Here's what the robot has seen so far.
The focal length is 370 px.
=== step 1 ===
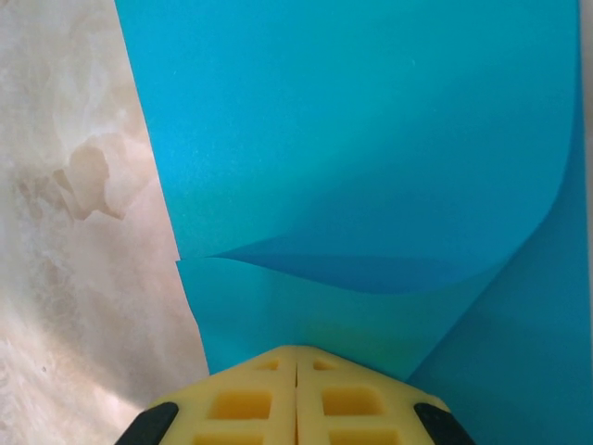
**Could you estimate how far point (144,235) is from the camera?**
Its depth is about 12.0 cm.

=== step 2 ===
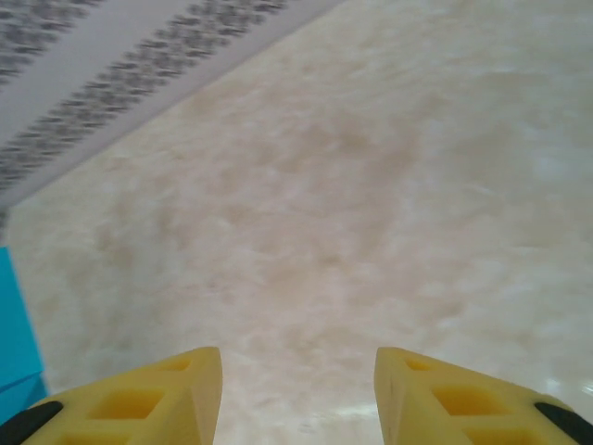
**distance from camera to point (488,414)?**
Around 6.1 cm.

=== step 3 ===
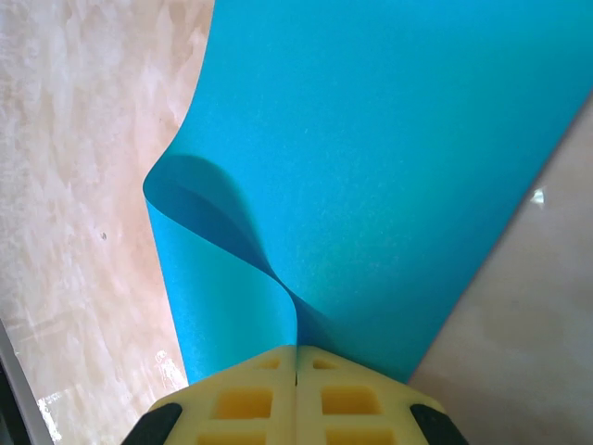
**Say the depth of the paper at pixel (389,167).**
Somewhere near 7.6 cm.

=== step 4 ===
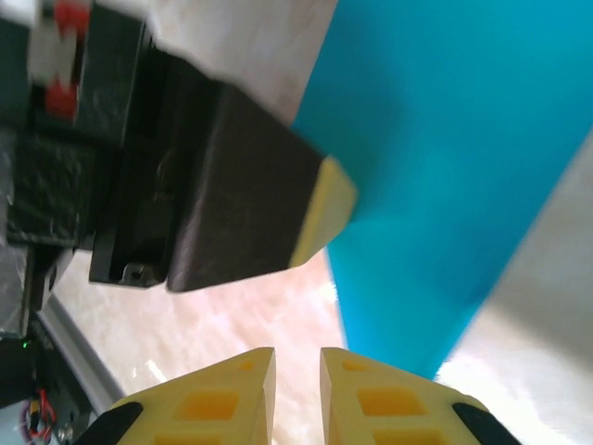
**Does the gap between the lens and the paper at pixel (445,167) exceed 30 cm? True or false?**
False.

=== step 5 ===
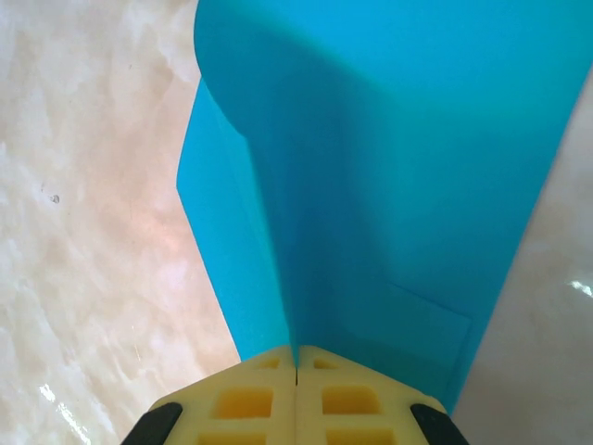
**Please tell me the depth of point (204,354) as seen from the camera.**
11.7 cm or so.

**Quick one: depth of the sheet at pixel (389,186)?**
8.9 cm or so.

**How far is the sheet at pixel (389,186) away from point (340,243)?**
It comes to 1.9 cm.

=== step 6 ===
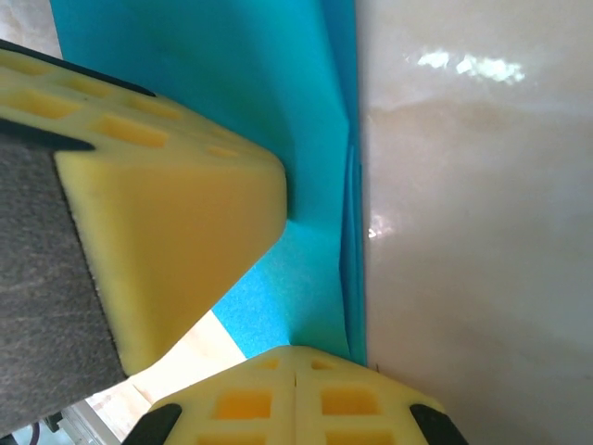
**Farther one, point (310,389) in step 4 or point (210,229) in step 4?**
Point (310,389) in step 4 is further away.

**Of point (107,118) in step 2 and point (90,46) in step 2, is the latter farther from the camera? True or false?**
False.

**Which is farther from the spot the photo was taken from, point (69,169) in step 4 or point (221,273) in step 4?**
Point (221,273) in step 4 is further.

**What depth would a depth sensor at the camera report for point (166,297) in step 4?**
22.1 cm.

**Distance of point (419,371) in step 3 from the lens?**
It's about 7.6 cm away.

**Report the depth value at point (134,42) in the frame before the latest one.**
About 12.4 cm.

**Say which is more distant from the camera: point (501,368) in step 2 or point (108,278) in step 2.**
It would be point (108,278) in step 2.

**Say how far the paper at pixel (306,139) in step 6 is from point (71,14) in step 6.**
approx 7.6 cm

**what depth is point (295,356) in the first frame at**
8.2 cm from the camera.

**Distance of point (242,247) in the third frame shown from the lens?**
The depth is 10.5 cm.

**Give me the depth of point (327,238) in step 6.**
That's 7.2 cm.

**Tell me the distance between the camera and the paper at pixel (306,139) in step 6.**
The camera is 6.7 cm from the paper at pixel (306,139) in step 6.

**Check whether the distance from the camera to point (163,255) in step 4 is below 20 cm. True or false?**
True.

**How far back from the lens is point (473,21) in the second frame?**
The depth is 37.6 cm.

